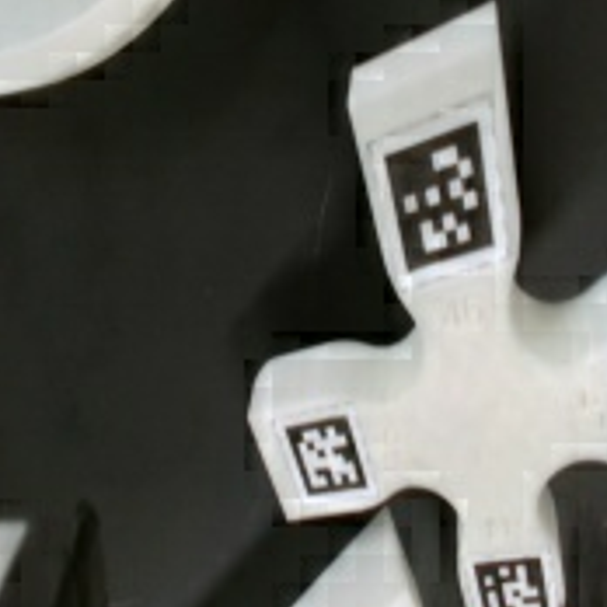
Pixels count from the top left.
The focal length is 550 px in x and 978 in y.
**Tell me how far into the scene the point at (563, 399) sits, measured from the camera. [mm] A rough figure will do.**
I'd estimate 141 millimeters.

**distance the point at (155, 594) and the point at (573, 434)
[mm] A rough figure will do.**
137 millimeters

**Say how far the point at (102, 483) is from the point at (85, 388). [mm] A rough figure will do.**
19 millimeters or so.

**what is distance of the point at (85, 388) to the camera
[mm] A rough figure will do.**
About 182 millimeters.

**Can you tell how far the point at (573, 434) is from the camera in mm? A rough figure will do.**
Maybe 145 millimeters.

